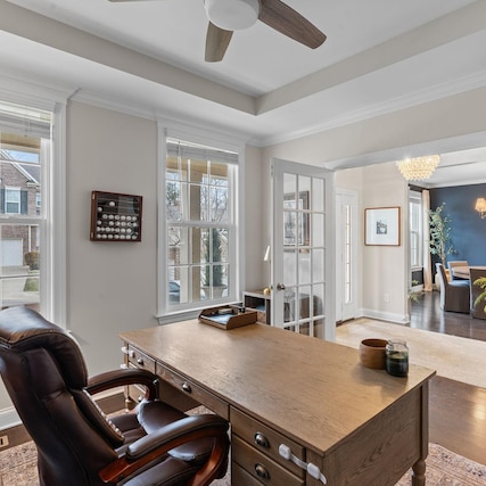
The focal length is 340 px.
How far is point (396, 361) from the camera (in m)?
1.44
